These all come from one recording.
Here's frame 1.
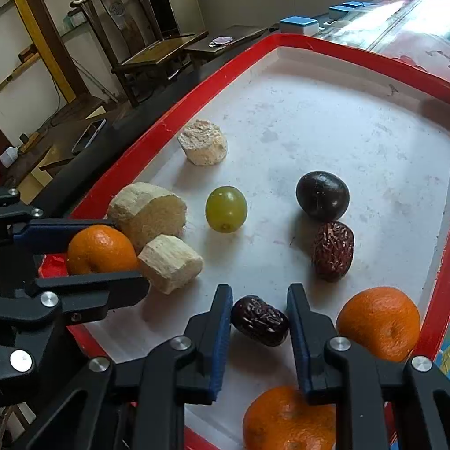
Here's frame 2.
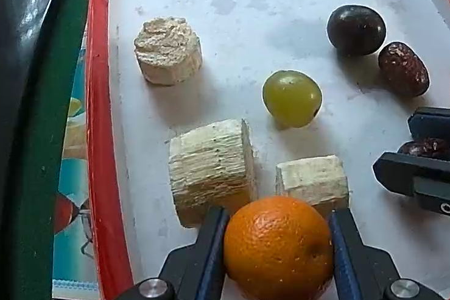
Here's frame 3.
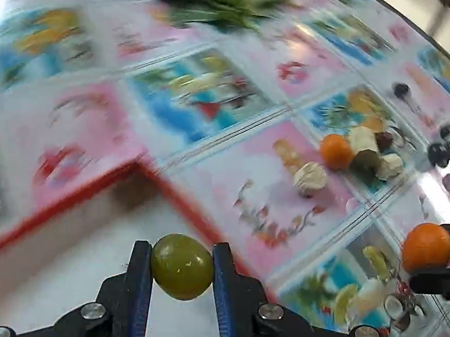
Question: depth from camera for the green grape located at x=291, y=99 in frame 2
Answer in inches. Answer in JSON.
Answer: {"answer_in": 6.1}

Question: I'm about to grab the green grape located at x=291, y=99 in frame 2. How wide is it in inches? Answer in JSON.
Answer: {"answer_in": 0.9}

